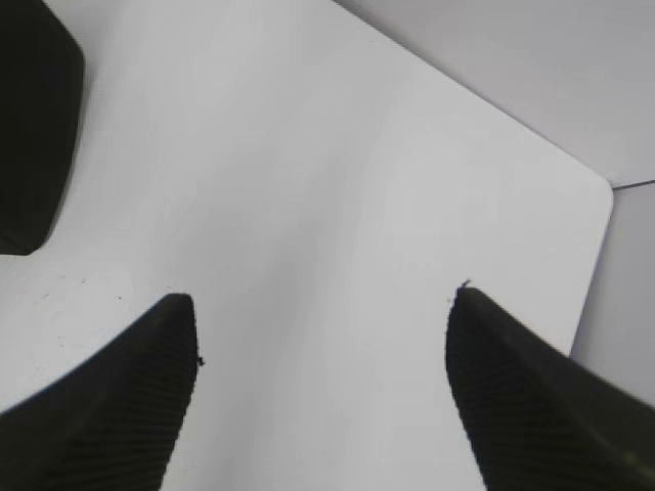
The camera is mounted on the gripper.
1. What's the camera depth reading for pixel (386, 84)?
18.7 inches.
2. how far away is pixel (593, 87) from the camera in this shot
17.0 inches.
3. Can you tell if pixel (483, 309) is closer to the camera than pixel (303, 222)?
Yep.
4. Estimate depth: pixel (245, 276).
16.6 inches.
5. How much is the distance from pixel (593, 87) to pixel (303, 222)?
10.8 inches.
6. More than 8 inches between the camera and pixel (331, 139)?
Yep.
7. From pixel (198, 104), how far is pixel (386, 84)?
6.9 inches.
